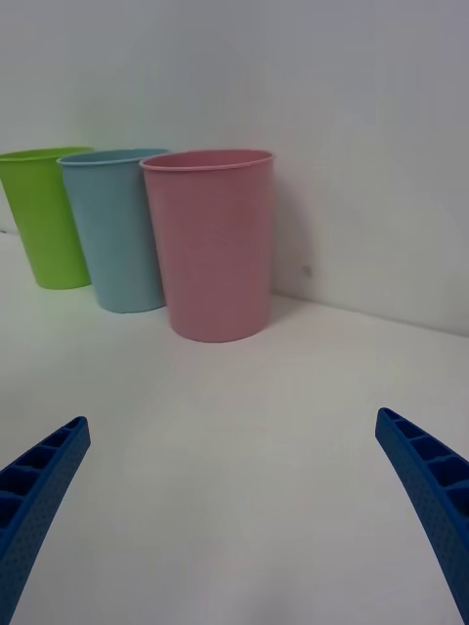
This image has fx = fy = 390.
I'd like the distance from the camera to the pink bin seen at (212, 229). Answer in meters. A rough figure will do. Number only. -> 0.43
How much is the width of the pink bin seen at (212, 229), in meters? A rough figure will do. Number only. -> 0.14
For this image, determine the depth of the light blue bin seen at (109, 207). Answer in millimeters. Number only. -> 507
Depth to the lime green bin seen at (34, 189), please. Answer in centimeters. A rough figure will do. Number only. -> 60
